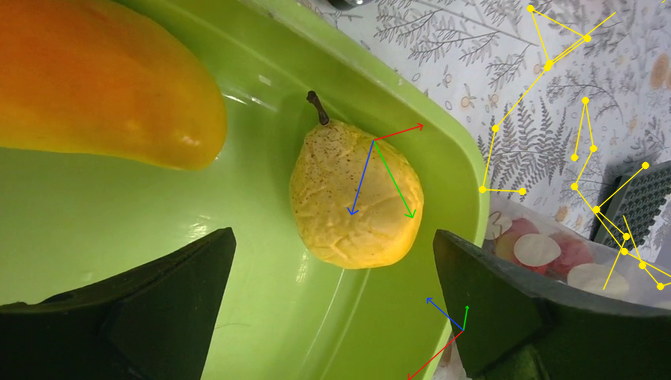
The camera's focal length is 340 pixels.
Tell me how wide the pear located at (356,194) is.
0.067 metres

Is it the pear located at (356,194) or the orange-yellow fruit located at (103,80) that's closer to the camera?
the orange-yellow fruit

